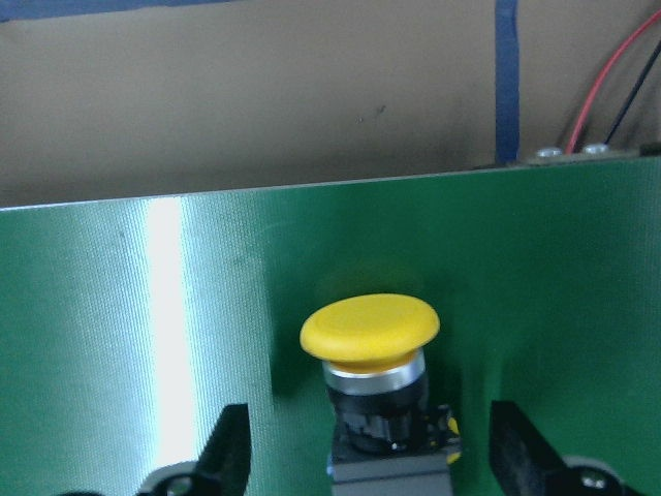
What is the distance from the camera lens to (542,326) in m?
0.15

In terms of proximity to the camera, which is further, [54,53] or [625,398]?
[54,53]

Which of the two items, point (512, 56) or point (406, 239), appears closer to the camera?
point (406, 239)

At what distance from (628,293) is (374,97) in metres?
0.13

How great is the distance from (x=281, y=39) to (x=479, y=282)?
139 millimetres

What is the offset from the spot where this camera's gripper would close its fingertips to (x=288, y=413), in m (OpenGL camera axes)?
(-0.027, 0.001, -0.005)

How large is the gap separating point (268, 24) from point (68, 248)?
5.03 inches

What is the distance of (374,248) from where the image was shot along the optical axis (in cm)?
15.5

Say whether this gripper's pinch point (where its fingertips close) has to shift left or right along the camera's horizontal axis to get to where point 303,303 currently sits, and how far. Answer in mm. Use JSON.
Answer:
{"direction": "left", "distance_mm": 22}

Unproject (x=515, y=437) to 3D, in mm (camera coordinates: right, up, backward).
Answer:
(49, -50, -127)

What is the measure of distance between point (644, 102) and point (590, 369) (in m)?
0.12

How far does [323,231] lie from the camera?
15.5 cm

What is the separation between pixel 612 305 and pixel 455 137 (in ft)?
0.32

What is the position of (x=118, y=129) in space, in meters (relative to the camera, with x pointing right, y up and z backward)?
(-0.101, 0.056, -0.225)

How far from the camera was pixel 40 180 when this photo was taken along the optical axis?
23.1cm

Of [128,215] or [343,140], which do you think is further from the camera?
[343,140]

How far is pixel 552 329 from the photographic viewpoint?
15.5 centimetres

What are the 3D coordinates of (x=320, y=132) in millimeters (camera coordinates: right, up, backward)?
(-5, 52, -219)

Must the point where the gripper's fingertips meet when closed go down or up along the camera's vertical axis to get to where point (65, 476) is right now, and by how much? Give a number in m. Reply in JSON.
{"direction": "down", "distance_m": 0.026}

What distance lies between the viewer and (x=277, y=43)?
21.5 centimetres

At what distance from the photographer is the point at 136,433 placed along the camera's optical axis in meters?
0.17

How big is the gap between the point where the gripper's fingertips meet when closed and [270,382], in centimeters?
3.5

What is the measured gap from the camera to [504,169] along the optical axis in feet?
0.48

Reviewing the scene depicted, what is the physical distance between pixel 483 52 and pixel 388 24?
43 mm

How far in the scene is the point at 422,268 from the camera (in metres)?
0.15
